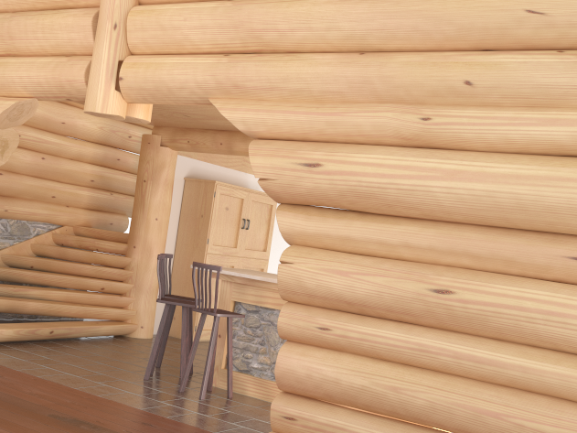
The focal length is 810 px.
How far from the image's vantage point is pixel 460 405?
556 centimetres

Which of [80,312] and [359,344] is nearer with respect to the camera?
[359,344]

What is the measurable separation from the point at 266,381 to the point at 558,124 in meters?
4.14

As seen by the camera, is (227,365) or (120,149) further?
(120,149)

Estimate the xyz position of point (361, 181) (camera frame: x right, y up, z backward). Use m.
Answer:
(0.54, 0.26, -6.08)

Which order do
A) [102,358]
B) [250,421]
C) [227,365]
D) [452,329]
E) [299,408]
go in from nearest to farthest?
[452,329] → [299,408] → [250,421] → [227,365] → [102,358]

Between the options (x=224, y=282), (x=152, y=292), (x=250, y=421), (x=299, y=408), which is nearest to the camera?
(x=299, y=408)

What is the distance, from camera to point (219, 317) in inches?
316

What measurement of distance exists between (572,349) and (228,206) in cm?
759

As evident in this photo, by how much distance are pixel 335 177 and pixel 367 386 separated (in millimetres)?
1574

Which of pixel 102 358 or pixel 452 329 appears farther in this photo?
pixel 102 358

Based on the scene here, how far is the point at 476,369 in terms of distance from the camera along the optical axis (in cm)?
559

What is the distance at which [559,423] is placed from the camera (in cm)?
526

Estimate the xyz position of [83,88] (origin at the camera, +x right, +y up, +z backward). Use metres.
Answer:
(-1.99, 1.24, -7.79)

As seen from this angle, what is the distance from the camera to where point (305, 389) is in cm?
622

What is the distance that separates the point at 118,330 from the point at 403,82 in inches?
251

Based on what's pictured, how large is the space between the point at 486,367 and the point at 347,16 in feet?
9.26

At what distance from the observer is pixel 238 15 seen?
688 centimetres

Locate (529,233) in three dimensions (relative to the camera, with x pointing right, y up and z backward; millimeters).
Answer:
(1634, -120, -5650)

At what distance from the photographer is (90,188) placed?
485 inches

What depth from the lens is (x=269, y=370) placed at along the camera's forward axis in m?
8.38

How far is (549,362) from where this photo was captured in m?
5.38

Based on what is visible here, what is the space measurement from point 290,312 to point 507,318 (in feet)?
5.51
